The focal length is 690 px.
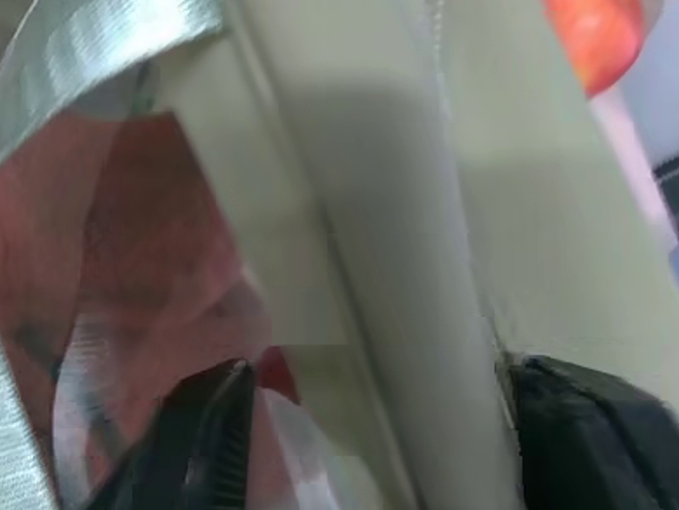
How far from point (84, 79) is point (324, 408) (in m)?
0.04

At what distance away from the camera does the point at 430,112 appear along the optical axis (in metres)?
0.07

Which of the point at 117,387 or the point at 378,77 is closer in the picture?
the point at 378,77

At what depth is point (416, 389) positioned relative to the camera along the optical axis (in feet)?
0.23

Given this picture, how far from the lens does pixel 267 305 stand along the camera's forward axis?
0.08m

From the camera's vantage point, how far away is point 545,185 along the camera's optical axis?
0.13 metres

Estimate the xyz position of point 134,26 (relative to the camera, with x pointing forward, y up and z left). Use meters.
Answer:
(0.073, 0.024, 0.021)

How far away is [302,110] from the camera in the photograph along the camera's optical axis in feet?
0.23

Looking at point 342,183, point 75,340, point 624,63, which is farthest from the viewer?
point 624,63

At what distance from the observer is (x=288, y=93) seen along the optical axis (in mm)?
69

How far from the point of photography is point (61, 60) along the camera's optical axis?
77 millimetres

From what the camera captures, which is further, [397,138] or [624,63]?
[624,63]

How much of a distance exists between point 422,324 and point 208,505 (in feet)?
0.09

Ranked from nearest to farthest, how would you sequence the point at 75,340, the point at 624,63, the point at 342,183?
the point at 342,183 < the point at 75,340 < the point at 624,63

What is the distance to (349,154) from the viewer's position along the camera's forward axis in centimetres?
6.9

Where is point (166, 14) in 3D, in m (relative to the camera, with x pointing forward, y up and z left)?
(0.071, 0.024, 0.018)

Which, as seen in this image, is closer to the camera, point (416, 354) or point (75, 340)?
point (416, 354)

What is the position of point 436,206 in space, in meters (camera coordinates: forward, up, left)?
(0.072, 0.005, -0.010)

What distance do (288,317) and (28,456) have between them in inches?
2.32

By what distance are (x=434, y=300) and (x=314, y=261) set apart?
0.01 metres

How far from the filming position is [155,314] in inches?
4.87
